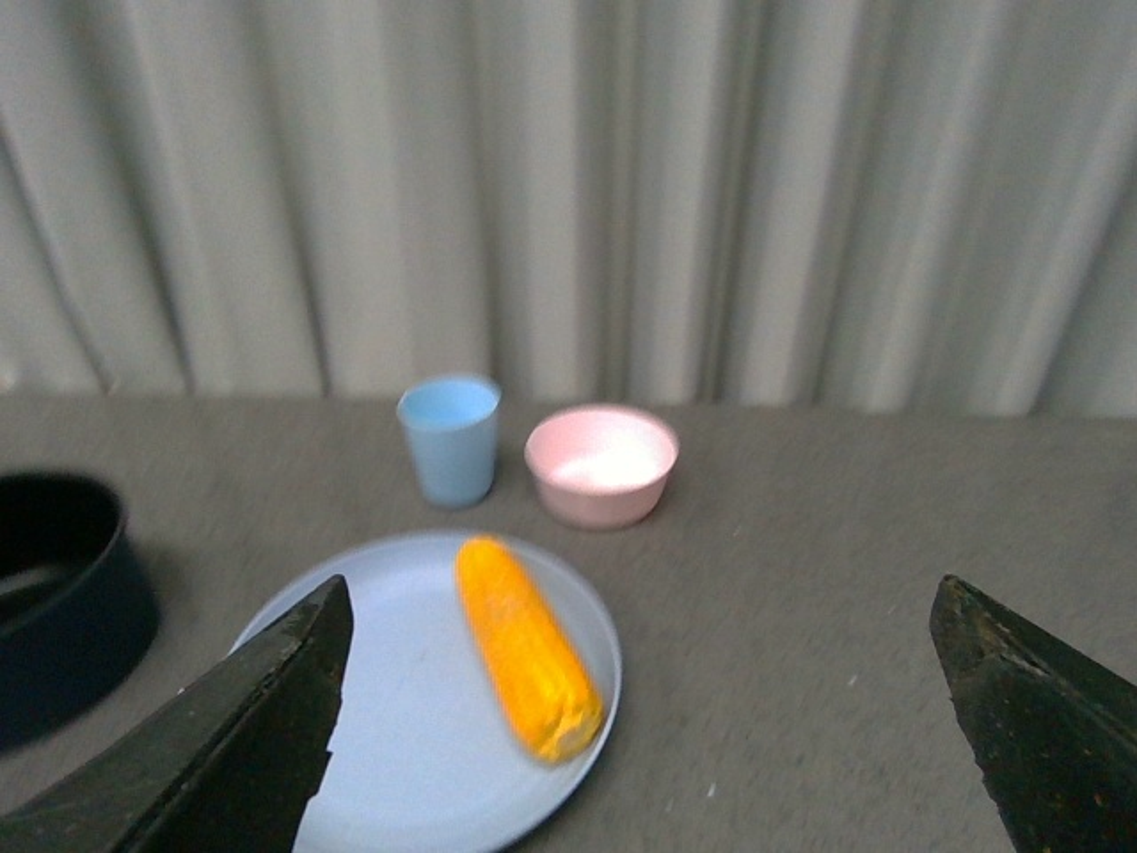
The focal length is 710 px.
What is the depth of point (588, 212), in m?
0.646
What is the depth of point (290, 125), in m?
0.614
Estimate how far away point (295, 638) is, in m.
0.083
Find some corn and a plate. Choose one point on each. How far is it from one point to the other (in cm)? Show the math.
Corn: pixel (551, 701), depth ≈ 35.7 cm
Plate: pixel (429, 768), depth ≈ 37.3 cm
Gap in the image plane ≈ 7.8 cm
Depth gap = 37.3 - 35.7 = 1.6 cm
Straight-line distance = √(gap in the image plane² + depth gap²) = √(7.8² + 1.6²) = 8.0 cm
